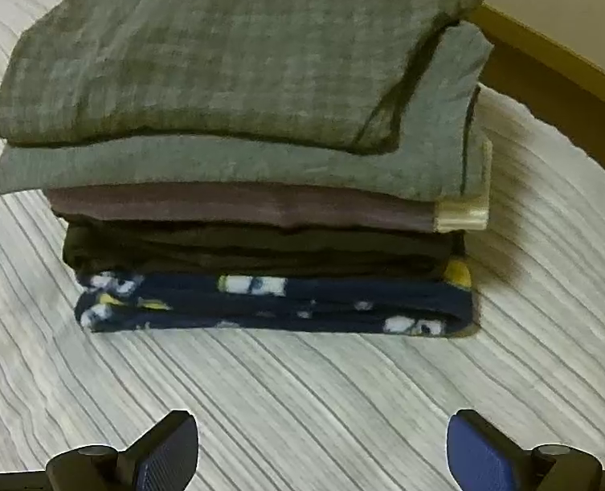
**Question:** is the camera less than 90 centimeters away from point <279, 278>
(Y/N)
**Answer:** Y

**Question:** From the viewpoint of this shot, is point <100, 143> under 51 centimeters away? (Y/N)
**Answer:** Y

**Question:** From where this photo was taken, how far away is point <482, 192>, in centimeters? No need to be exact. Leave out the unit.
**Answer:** 32

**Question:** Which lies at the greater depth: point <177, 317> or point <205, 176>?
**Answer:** point <177, 317>

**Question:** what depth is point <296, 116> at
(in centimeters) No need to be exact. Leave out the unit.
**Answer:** 31

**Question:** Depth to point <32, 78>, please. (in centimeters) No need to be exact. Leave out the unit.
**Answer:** 33

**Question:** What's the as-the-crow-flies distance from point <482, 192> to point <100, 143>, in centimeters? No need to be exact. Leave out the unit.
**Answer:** 22

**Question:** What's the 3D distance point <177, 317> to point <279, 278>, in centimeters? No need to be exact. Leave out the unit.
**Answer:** 8

